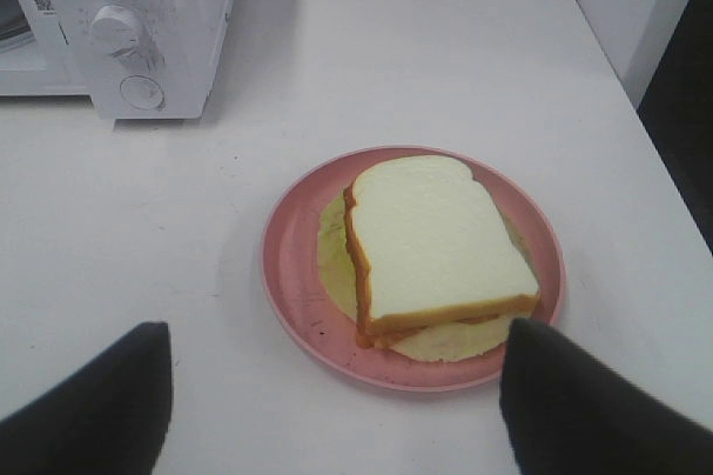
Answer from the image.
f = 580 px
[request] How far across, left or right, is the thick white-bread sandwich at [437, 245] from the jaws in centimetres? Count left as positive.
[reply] -7.0
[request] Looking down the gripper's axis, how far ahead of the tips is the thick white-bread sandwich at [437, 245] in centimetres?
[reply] 24.1
